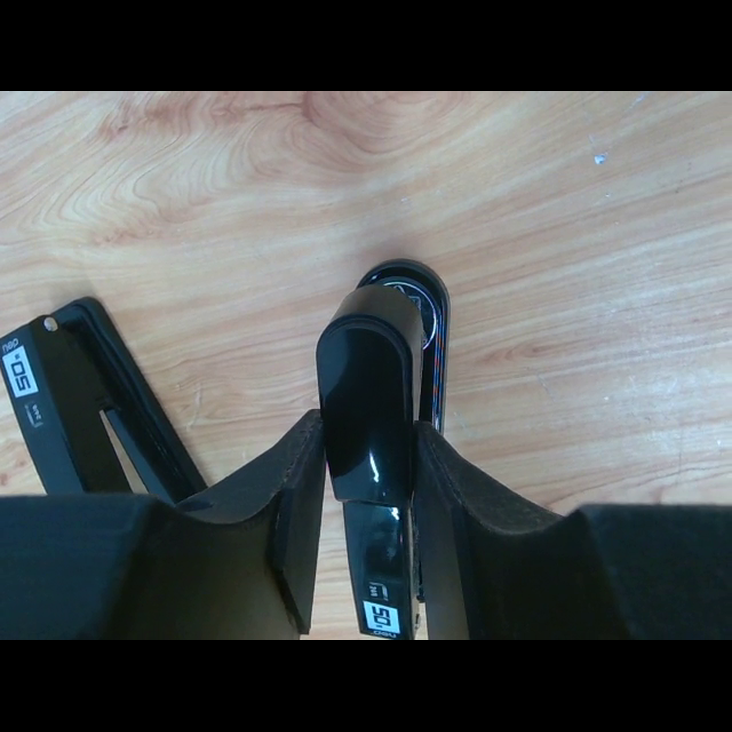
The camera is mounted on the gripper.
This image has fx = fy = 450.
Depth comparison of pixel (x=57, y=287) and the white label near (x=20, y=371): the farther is pixel (x=57, y=287).
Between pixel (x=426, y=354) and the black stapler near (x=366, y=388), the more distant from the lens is pixel (x=426, y=354).
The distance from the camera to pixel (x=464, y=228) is 16cm.
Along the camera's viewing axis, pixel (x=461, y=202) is 16cm out.
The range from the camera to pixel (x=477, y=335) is 17cm.
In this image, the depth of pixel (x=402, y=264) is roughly 16cm.
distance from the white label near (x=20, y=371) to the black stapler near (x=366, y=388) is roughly 15cm
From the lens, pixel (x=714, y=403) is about 16cm away.
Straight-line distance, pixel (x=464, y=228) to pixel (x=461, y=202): 1cm.
